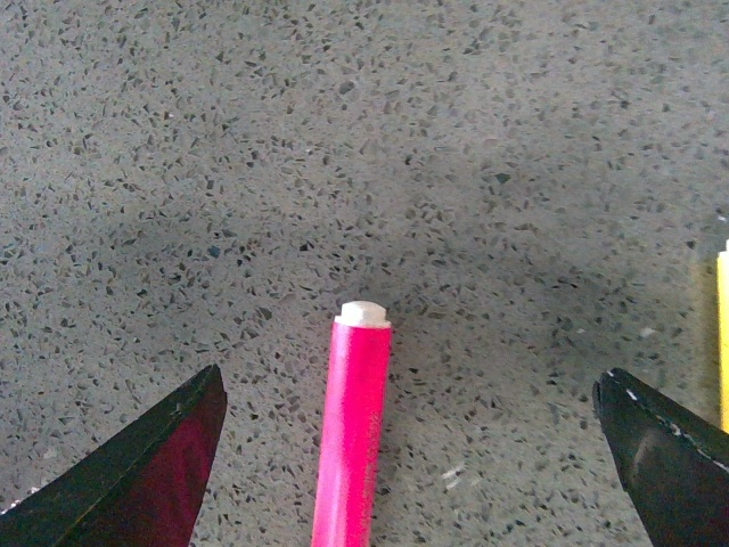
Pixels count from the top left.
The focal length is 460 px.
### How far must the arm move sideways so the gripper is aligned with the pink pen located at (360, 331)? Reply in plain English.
The TCP must translate sideways to align with the pink pen, by 9 millimeters to the left.

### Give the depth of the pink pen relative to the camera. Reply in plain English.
Relative to the camera, the pink pen sits at a depth of 119 millimeters.

